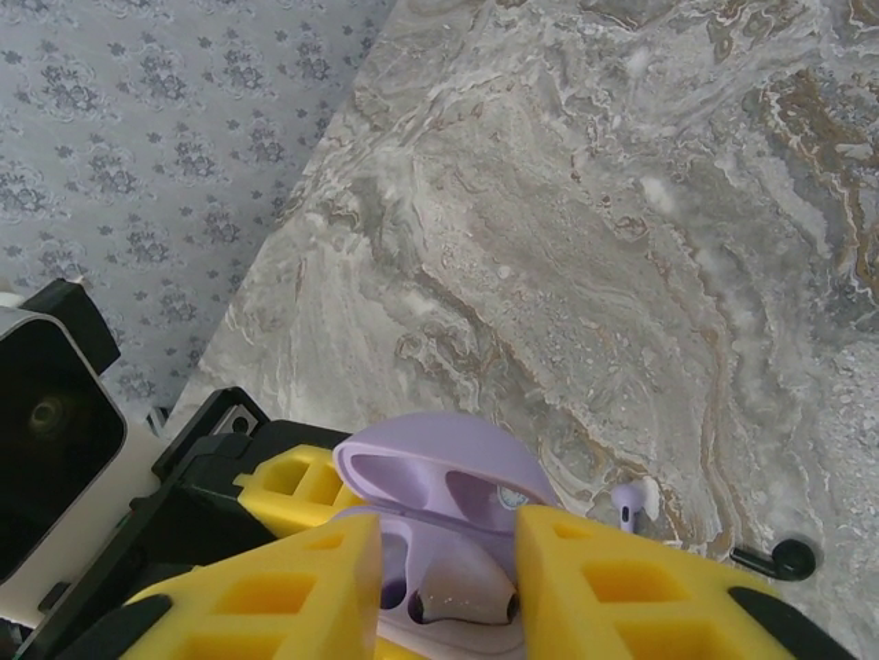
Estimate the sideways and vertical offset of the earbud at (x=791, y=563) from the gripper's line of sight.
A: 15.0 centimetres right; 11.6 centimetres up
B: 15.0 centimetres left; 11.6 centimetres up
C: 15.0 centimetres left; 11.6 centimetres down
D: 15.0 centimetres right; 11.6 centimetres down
D
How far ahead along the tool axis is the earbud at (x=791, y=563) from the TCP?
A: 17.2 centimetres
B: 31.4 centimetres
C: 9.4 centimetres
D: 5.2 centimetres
C
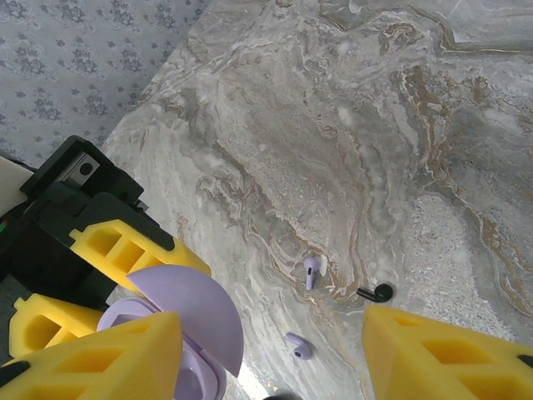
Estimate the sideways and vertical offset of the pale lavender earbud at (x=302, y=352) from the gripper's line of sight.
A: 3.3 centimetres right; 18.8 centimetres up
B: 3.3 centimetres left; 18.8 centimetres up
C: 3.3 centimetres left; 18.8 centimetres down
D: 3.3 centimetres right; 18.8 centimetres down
D
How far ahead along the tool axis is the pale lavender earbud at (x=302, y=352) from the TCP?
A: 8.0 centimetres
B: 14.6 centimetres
B
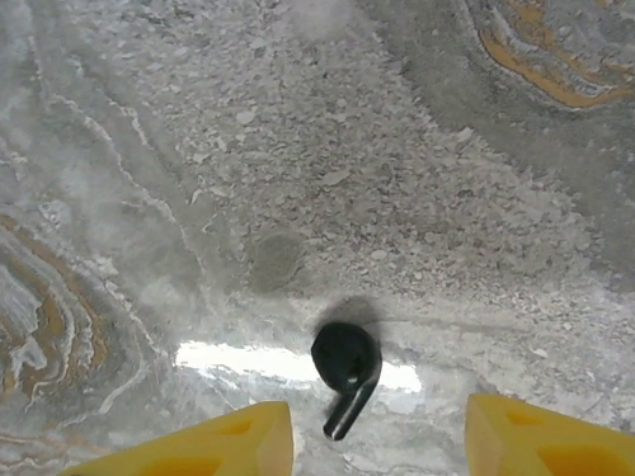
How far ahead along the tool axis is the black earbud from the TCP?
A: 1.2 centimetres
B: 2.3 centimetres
B
